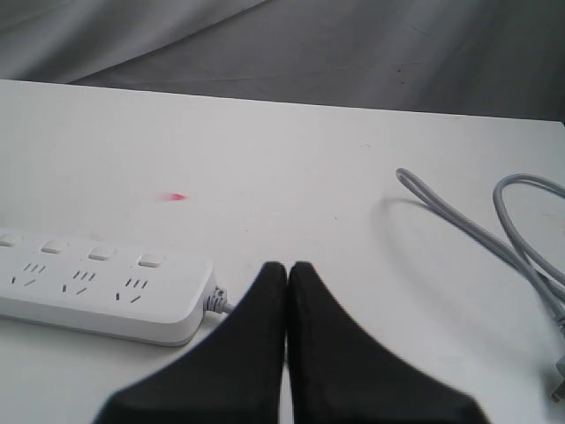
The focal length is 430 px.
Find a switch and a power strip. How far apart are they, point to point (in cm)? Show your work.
Switch: pixel (102, 252), depth ≈ 35.3 cm
Power strip: pixel (126, 291), depth ≈ 31.7 cm
Difference across the image ≈ 4.0 cm
Depth difference = 35.3 - 31.7 = 3.6 cm
Distance = √(difference across the image² + depth difference²) = √(4.0² + 3.6²) = 5.4 cm
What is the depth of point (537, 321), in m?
0.339
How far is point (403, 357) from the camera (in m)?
0.310
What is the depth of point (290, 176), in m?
0.514
